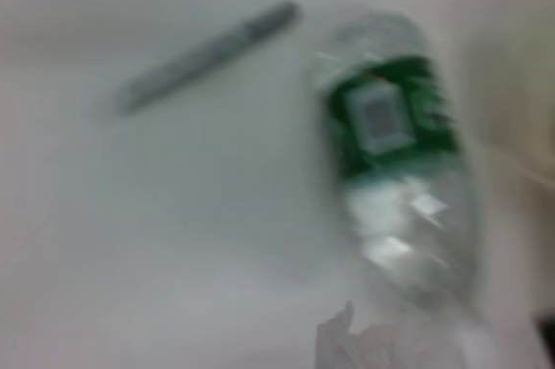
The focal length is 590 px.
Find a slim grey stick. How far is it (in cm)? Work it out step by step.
Position in the image: (180, 71)
Endpoints: (118, 104), (299, 9)
Size in the image = √((299 - 118)² + (104 - 9)²) = 204 px
Physical size ≈ 12.0 cm
Distance from the camera = focal length · physical size / size in the image = 590 · 12.0 / 204 = 34.7 cm
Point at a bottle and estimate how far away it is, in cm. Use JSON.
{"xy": [368, 122], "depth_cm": 28.3}
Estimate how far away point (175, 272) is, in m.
0.287
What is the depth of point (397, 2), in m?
0.360
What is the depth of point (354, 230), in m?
0.301
